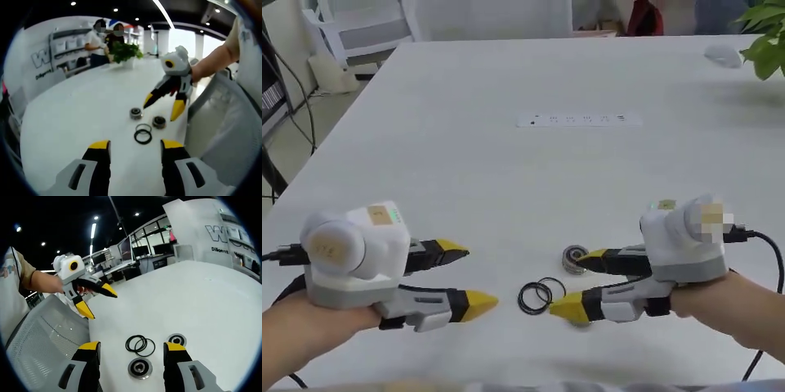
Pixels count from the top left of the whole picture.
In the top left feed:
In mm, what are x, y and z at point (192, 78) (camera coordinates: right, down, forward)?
(186, -68, 220)

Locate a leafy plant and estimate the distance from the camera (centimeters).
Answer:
(124, 51), 75.4 centimeters

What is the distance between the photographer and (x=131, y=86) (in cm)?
49.5

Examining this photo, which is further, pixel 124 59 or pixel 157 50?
pixel 157 50

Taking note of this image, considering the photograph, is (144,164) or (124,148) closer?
(144,164)

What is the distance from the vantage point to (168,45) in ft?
13.058

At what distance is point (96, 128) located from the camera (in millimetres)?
244

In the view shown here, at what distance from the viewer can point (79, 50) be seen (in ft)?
6.362

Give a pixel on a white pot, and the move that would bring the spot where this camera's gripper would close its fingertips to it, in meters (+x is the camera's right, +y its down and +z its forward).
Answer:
[128, 63], offset (-0.059, -0.450, 0.737)

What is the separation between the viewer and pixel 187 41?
3.358 m

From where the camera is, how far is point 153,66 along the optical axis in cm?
95.0

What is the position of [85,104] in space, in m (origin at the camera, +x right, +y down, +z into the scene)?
(-0.222, 0.020, 0.356)

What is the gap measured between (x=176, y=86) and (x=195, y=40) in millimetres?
5476

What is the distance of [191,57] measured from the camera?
3.640 m

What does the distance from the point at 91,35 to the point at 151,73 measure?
121.2 centimetres

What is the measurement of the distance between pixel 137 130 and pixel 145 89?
0.882ft

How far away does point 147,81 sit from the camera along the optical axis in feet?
1.825

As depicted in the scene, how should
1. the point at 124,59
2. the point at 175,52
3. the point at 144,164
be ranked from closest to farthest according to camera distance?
the point at 144,164, the point at 175,52, the point at 124,59

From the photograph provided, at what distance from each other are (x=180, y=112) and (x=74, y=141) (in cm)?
29.9
